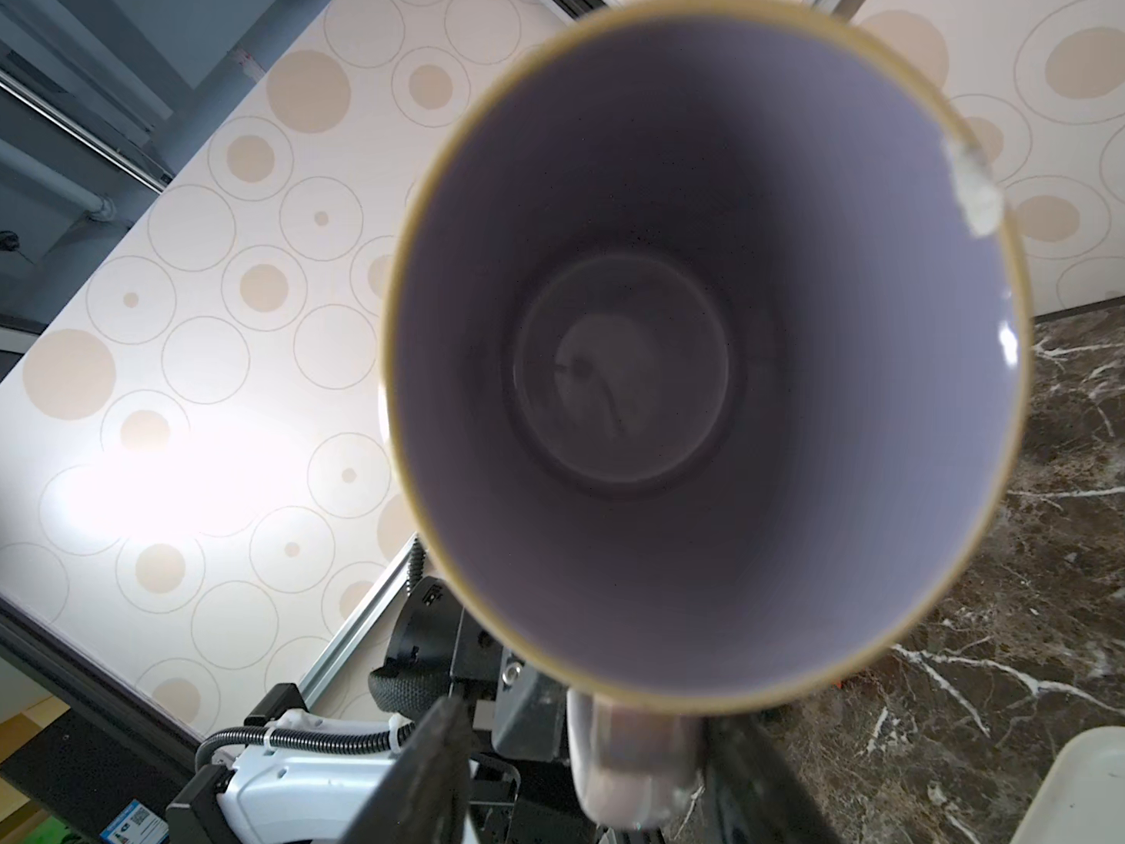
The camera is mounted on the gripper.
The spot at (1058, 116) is 18.2 centimeters above the table.
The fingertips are 35.2 centimeters off the table.
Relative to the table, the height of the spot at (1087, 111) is 17.3 centimeters.
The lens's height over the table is 39.0 centimeters.
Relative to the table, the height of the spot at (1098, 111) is 16.8 centimeters.
